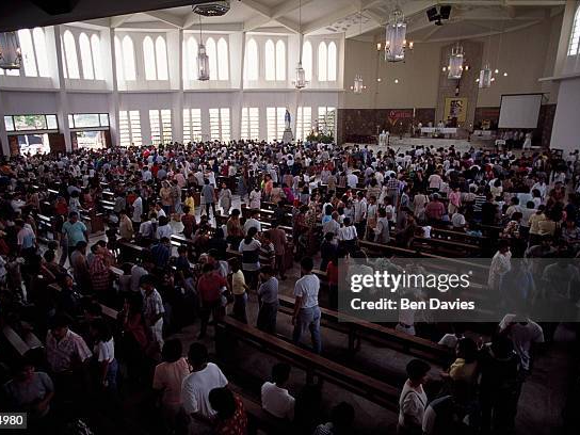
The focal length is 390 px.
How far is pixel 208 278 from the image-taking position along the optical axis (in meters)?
5.33

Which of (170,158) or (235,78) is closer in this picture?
(170,158)

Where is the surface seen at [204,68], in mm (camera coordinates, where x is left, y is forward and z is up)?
(3539, 15783, 6130)

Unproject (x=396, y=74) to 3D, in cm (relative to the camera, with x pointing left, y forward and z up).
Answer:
(-831, 3045, 1125)

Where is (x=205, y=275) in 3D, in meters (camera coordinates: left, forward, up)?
(1.19, 5.35, -0.81)

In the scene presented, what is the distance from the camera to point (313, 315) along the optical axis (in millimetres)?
5007

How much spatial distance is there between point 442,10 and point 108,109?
19489mm

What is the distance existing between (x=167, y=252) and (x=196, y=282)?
734 mm

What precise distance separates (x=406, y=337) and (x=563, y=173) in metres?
13.9

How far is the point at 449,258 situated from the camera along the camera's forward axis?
7467mm

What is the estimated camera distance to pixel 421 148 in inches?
795

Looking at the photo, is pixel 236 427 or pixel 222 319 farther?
pixel 222 319

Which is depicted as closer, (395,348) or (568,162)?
(395,348)

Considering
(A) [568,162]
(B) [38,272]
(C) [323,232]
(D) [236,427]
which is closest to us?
(D) [236,427]

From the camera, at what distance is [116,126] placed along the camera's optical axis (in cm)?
2399

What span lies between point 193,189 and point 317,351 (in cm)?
695

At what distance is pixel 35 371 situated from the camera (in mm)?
3623

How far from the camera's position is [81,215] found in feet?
33.7

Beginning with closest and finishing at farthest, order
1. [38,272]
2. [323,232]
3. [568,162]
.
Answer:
1. [38,272]
2. [323,232]
3. [568,162]

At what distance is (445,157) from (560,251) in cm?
1012

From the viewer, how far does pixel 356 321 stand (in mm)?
5246

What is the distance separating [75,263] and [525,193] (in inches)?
408

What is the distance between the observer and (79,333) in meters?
4.86
